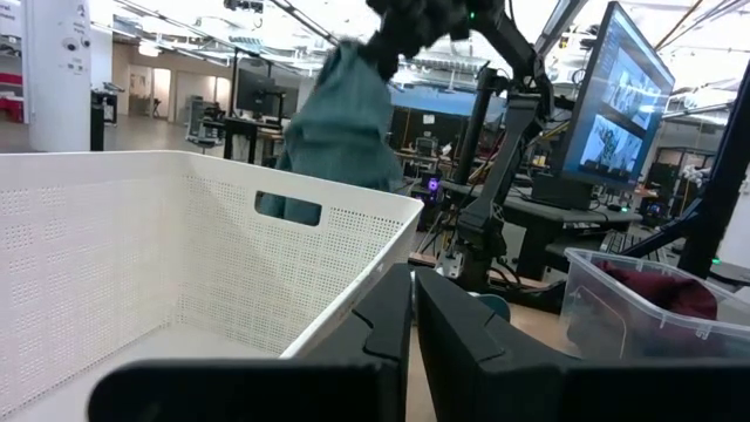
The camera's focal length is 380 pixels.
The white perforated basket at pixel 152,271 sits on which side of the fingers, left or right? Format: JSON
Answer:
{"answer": "left"}
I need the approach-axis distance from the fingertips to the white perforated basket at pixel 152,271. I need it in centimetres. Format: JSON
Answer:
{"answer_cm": 26.4}
